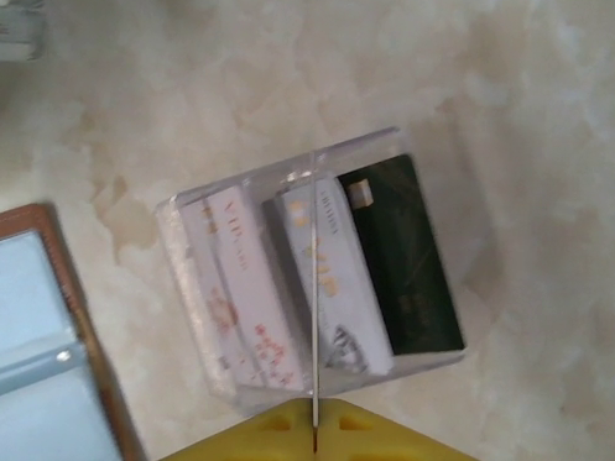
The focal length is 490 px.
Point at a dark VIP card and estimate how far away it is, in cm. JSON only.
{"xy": [384, 192], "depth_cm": 20.6}
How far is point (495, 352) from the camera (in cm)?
27.4
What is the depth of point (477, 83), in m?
0.267
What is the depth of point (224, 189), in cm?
21.4
